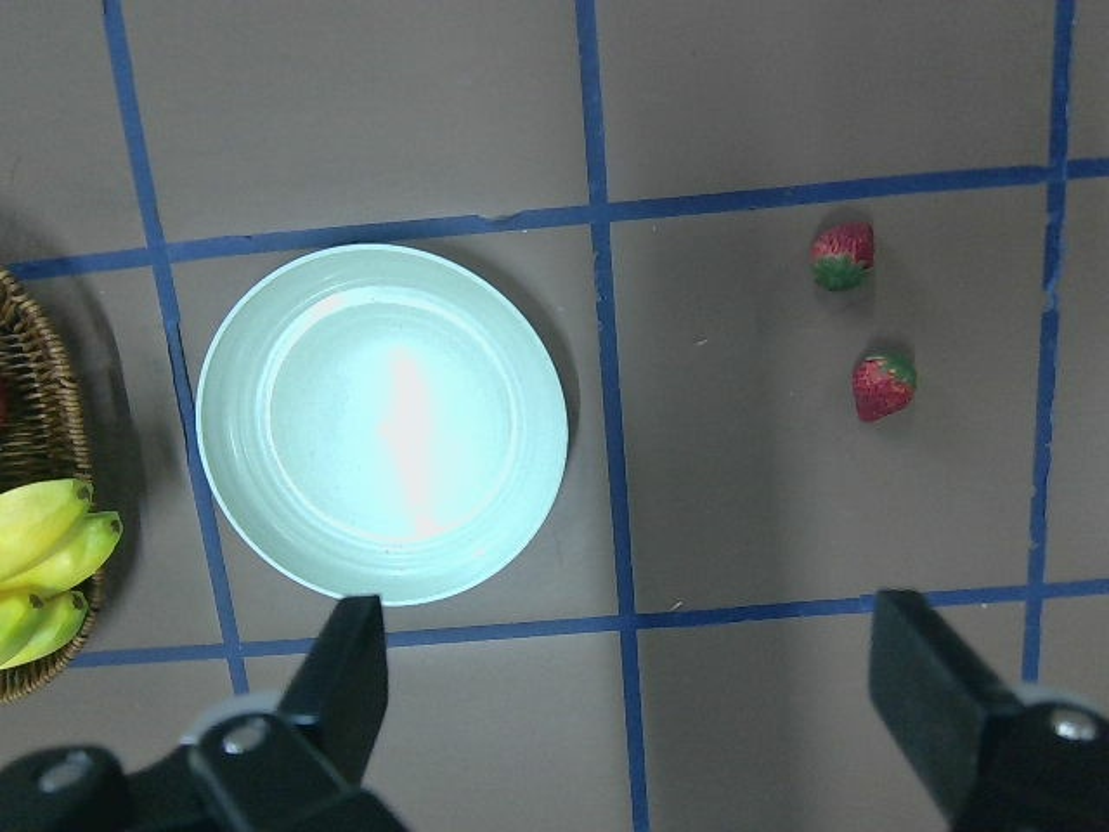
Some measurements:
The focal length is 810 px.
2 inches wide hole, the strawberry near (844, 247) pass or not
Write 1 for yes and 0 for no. 1
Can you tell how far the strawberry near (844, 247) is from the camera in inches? 16
